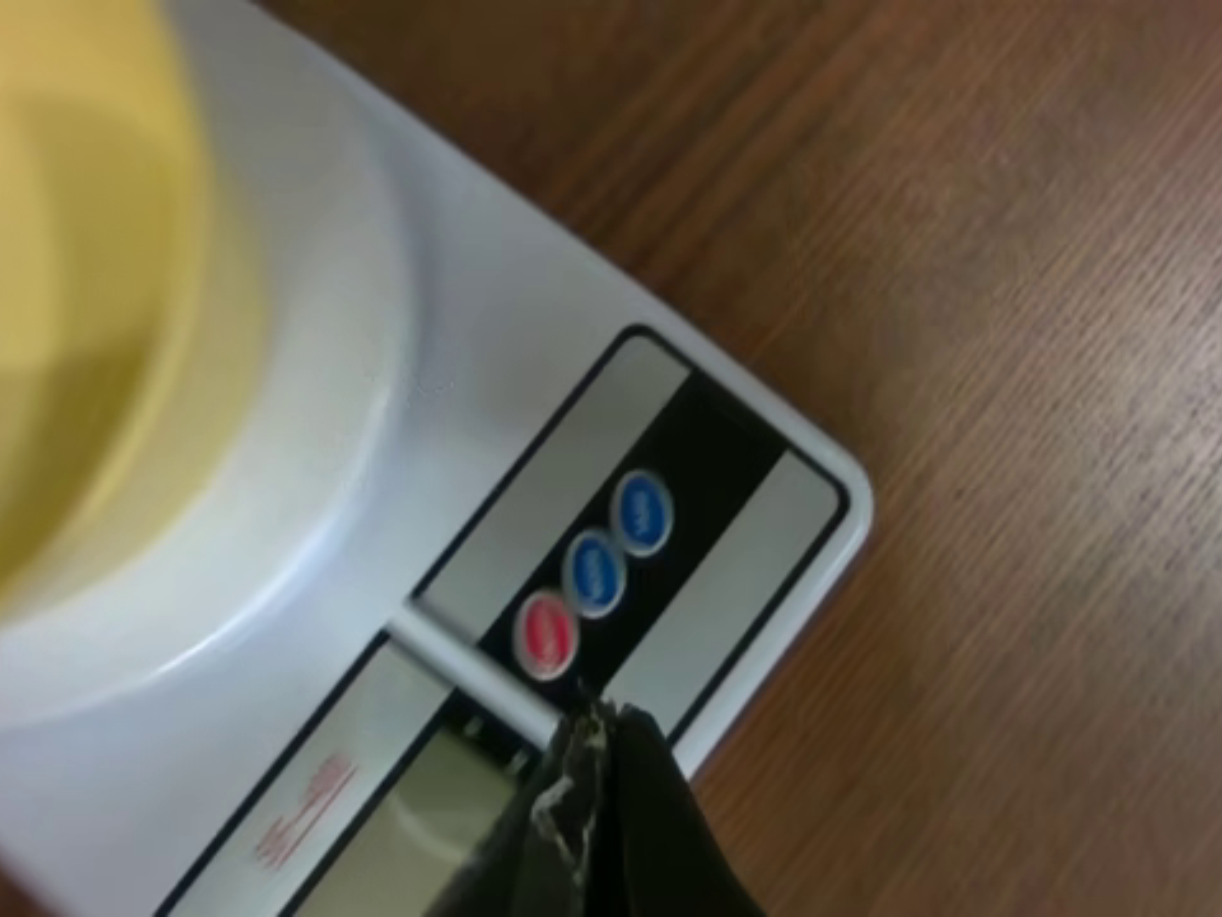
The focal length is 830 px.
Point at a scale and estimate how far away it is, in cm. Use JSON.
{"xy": [235, 742], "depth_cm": 14.7}
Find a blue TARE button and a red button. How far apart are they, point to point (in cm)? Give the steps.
Blue TARE button: pixel (642, 508), depth ≈ 15.6 cm
Red button: pixel (548, 625), depth ≈ 15.3 cm
Offset across the image ≈ 2.8 cm
Depth offset = 15.6 - 15.3 = 0.3 cm
Total distance = √(offset across the image² + depth offset²) = √(2.8² + 0.3²) = 2.8 cm
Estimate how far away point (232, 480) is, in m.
0.138
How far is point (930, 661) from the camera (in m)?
0.171
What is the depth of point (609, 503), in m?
0.156
